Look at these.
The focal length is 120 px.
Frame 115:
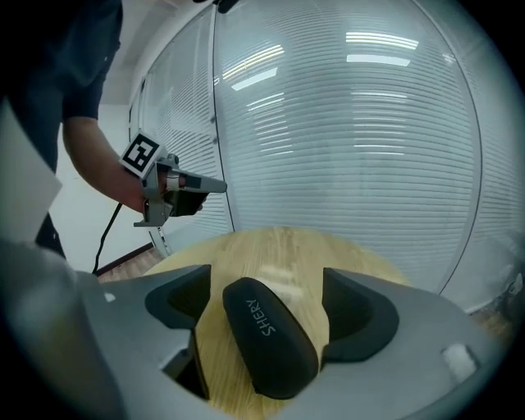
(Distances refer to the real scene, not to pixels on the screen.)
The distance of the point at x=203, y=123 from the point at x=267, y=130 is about 392 mm.
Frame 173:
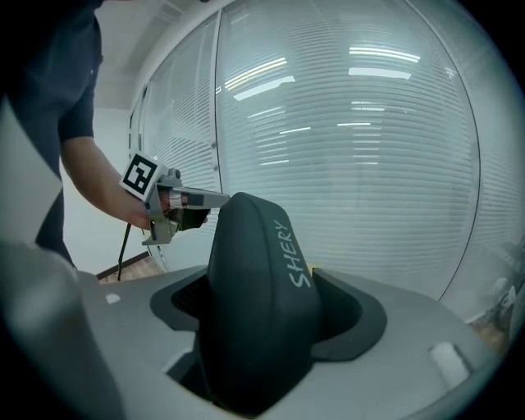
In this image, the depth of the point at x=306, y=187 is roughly 392 mm.
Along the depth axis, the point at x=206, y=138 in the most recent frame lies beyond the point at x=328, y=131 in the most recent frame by 222 mm.
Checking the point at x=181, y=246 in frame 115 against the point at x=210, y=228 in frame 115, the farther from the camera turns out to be the point at x=181, y=246 in frame 115.
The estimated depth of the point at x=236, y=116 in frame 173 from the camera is 440 mm.
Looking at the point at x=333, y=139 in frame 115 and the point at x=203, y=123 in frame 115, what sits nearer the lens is the point at x=333, y=139 in frame 115.
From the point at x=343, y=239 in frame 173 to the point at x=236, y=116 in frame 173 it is 629 mm.
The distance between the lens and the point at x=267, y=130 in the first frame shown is 408 mm.
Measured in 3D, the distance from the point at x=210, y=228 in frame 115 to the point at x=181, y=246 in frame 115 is 656 mm.
